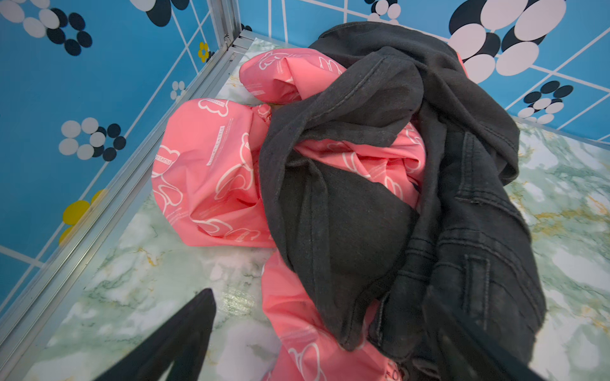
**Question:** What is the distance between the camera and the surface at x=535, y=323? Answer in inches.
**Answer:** 5 in

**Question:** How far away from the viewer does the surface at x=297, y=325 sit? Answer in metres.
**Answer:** 0.17 m

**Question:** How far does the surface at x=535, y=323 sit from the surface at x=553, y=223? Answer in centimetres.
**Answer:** 29 cm

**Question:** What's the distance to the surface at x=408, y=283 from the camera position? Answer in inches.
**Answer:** 6 in

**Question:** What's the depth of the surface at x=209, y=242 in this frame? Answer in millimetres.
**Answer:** 203 mm

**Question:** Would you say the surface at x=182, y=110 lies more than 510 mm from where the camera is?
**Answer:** no

